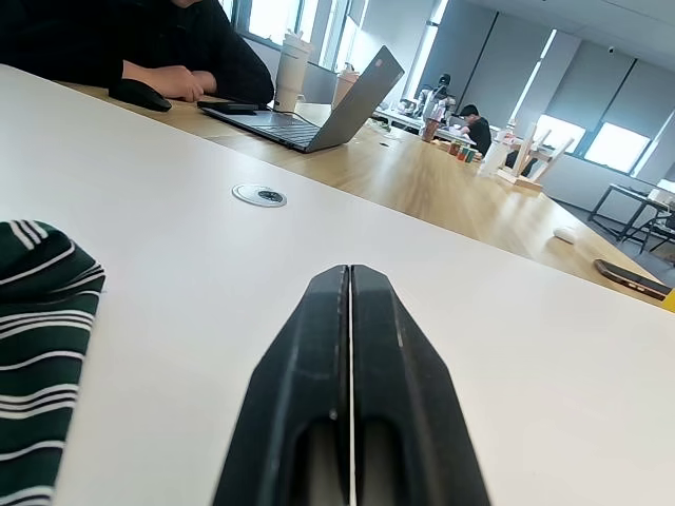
> For this image, determine the depth of the spot at column 88, row 110. I need it in cm. Reply in plain English.
In this image, the depth of the spot at column 88, row 110 is roughly 46.6 cm.
> The spot at column 212, row 146 to the spot at column 421, row 233, how far (cm)? Reply in plain English.
Taking depth into account, the spot at column 212, row 146 and the spot at column 421, row 233 are 34.3 cm apart.
> Would the spot at column 212, row 146 be more than 100 cm from the camera in this shot? Reply YES or NO.
NO
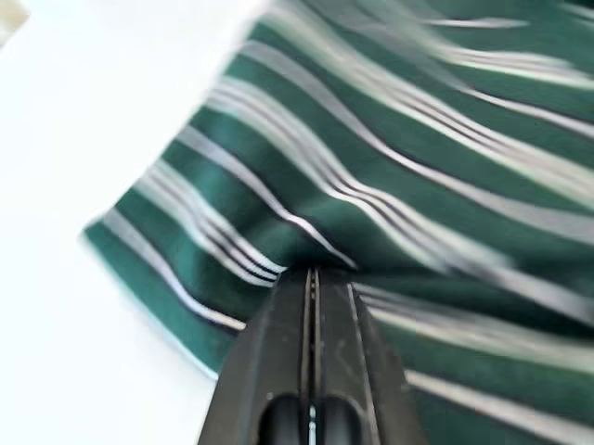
> For this image, determine the depth of the spot at column 535, row 298. I need it in cm. Reply in plain English.
In this image, the depth of the spot at column 535, row 298 is roughly 7.6 cm.
> The spot at column 171, row 283 to the spot at column 296, row 282, how far (cm)? Reply in plain English.
Taking depth into account, the spot at column 171, row 283 and the spot at column 296, row 282 are 3.9 cm apart.
> Would the spot at column 296, row 282 be more than 10 cm from the camera in this shot? Reply YES or NO.
NO
